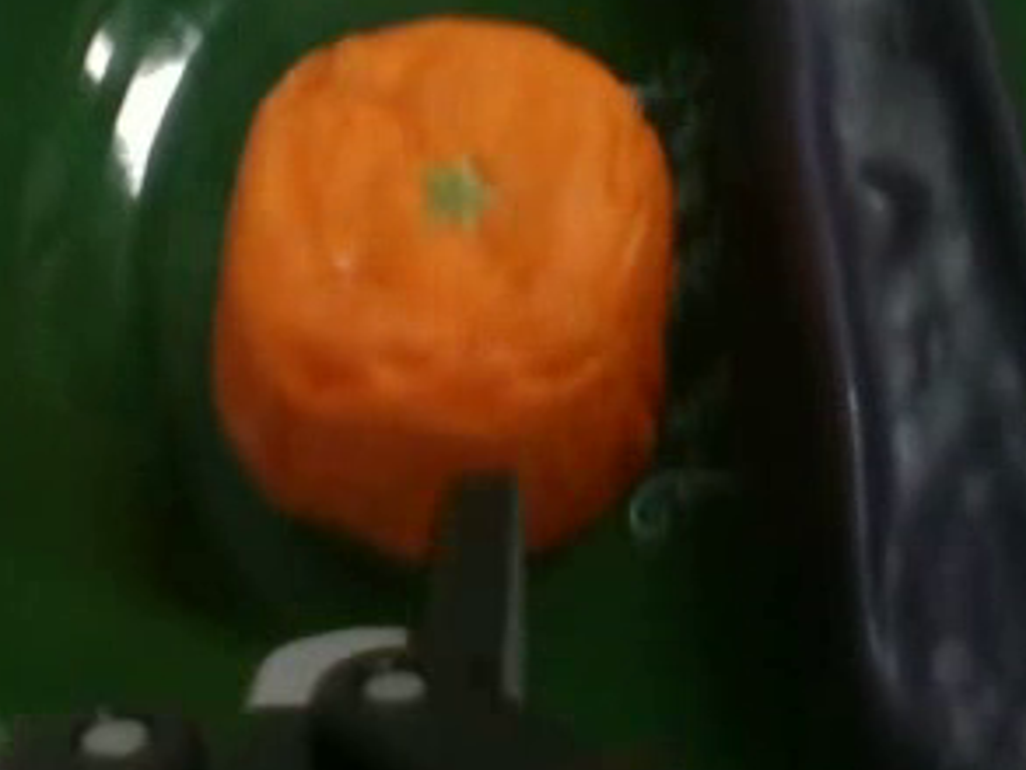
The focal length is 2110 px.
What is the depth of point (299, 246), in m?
0.234
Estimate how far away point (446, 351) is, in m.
0.233
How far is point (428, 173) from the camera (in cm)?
23.8
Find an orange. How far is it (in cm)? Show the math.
Location: (446, 278)
Endpoints: (423, 553), (471, 20)
Apparent size = sqrt((471 - 423)^2 + (553 - 20)^2) = 535 px
Physical size ≈ 6.3 cm
Distance = focal length * physical size / apparent size = 2110 * 6.3 / 535 = 24.8 cm
